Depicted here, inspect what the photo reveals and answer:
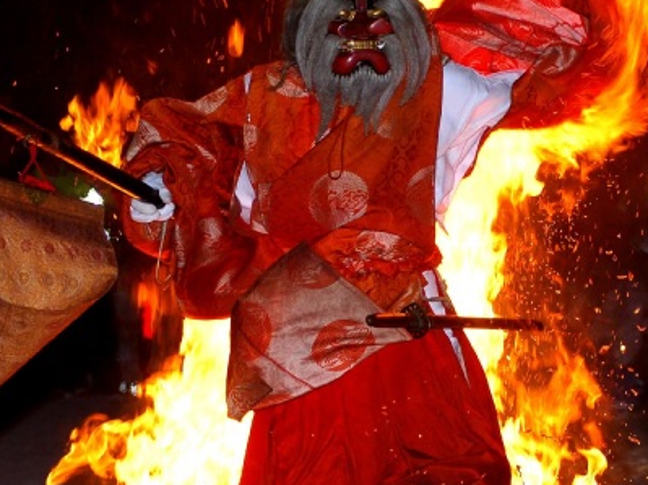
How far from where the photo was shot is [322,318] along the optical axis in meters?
4.50

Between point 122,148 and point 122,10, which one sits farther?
point 122,10

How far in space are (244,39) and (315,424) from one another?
4.96 metres

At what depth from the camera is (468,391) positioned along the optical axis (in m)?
4.52

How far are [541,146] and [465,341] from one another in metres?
1.01

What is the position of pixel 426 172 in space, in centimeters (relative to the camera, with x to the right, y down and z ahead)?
(28, -19, 445)

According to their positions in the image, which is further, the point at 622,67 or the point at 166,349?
the point at 166,349

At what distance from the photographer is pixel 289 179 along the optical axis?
450 cm

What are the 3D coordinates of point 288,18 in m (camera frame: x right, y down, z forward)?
(-0.10, -0.64, 4.63)

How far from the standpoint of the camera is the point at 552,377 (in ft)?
19.5

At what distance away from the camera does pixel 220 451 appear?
581 cm

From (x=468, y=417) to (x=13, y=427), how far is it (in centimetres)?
628

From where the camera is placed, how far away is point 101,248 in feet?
15.8

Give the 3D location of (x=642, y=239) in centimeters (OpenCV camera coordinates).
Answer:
(187, -2, 957)

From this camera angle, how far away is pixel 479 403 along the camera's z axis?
451 cm

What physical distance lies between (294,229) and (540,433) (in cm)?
160

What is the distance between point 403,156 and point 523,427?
164 cm

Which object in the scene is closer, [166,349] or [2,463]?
[166,349]

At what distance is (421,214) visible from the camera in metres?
4.44

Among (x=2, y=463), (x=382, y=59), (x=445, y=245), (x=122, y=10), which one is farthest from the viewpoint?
(x=122, y=10)

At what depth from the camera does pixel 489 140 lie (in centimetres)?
559

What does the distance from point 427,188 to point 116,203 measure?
1086 millimetres

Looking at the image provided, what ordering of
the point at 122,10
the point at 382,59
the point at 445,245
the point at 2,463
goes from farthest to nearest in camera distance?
the point at 122,10 → the point at 2,463 → the point at 445,245 → the point at 382,59
